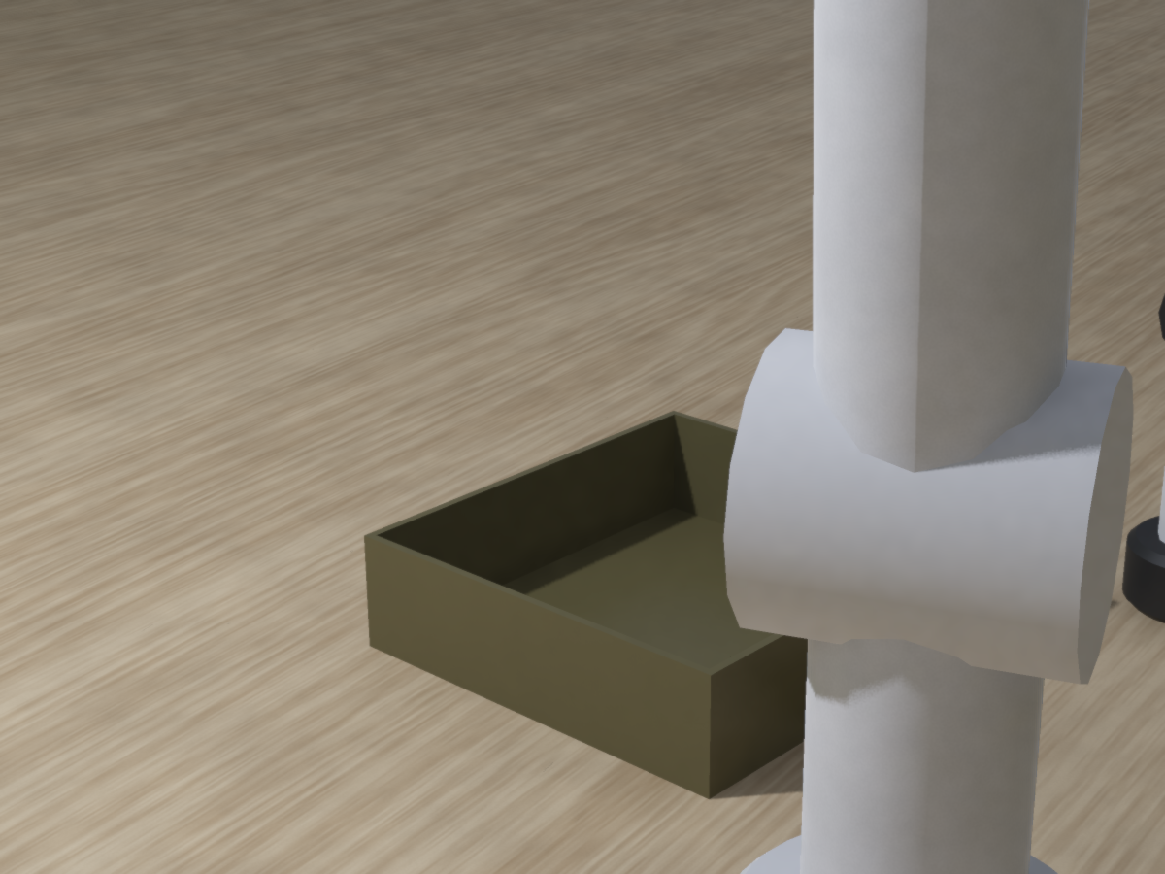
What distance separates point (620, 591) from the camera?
1.05m

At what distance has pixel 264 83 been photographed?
7.457 feet

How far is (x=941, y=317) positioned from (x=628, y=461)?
1.700 feet

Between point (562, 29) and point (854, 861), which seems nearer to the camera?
point (854, 861)

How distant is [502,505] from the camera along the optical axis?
104.3cm

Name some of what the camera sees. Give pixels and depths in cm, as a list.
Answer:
- bin (615, 569): 107.4 cm

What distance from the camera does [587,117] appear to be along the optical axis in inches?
82.58

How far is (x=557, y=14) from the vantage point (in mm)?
2670

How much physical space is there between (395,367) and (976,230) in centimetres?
83.1

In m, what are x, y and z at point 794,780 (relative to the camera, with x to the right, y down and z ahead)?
(0.090, 0.146, 0.881)

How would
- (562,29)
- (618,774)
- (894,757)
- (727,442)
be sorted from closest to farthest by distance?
(894,757), (618,774), (727,442), (562,29)

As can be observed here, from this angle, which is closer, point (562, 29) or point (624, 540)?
point (624, 540)

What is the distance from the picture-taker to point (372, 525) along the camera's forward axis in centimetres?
113.7

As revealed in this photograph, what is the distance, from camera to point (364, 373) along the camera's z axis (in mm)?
1373

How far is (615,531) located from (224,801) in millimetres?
316

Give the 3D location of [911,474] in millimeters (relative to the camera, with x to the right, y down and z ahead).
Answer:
(99, 11, 623)

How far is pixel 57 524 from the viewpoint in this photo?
1142mm

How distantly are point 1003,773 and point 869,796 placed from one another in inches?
1.72
